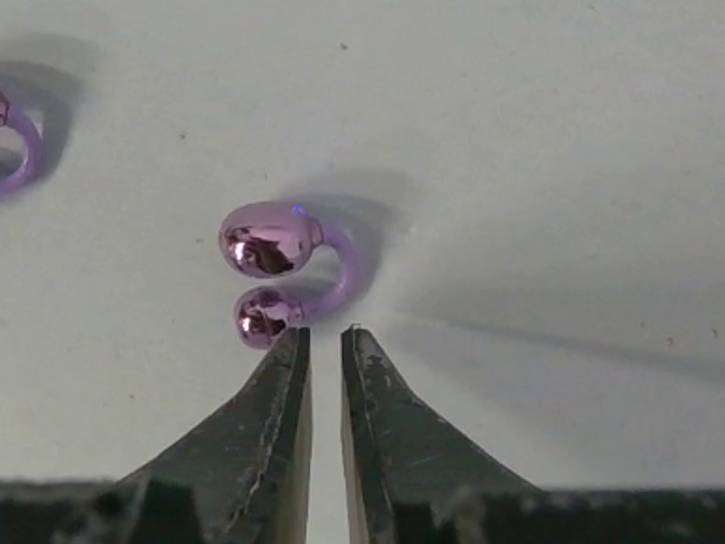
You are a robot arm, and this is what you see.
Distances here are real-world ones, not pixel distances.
spatial distance point (372, 318) to point (380, 326): 2 mm
viewer distance to point (380, 326): 164 mm
point (598, 273) range from camera: 155 mm
point (372, 318) z-depth: 164 mm
